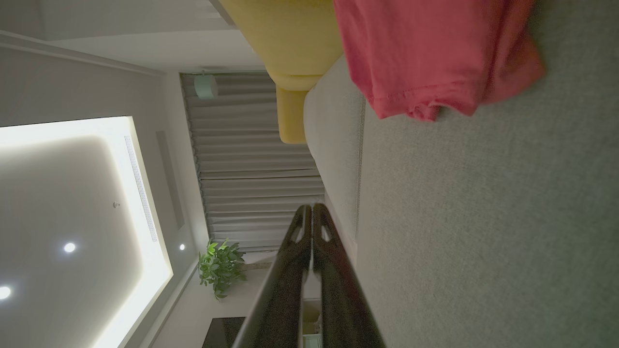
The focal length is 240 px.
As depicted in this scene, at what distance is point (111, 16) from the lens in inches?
56.97

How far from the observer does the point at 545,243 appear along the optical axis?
0.106 metres

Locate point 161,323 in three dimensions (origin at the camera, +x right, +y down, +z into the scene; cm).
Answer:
(-177.6, 155.2, 278.3)

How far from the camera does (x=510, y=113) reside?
0.119m

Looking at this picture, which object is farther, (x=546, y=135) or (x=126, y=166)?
(x=126, y=166)

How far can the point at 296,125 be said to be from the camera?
2764 millimetres

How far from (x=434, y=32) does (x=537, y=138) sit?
0.252 ft

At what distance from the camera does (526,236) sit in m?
0.114

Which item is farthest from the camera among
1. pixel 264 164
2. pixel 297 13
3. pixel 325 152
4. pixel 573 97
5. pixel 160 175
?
pixel 264 164

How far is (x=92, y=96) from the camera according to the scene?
7.023 ft

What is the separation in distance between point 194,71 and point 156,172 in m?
1.452

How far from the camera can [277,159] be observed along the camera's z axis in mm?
3751

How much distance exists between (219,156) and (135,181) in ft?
3.966

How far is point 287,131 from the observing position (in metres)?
2.792

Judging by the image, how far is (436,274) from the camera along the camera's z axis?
184mm

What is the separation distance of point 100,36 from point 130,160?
1.532m

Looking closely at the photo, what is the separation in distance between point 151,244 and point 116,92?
70.73 inches

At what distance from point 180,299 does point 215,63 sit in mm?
3063

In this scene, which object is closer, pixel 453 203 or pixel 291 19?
pixel 453 203

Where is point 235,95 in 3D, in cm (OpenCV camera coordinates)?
(-107.4, -139.7, 340.4)

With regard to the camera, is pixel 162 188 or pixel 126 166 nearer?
pixel 126 166

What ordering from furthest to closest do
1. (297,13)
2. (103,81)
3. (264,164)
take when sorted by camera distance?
(264,164) > (103,81) > (297,13)

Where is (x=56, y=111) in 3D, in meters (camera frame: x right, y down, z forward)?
(-2.024, -0.653, 1.798)
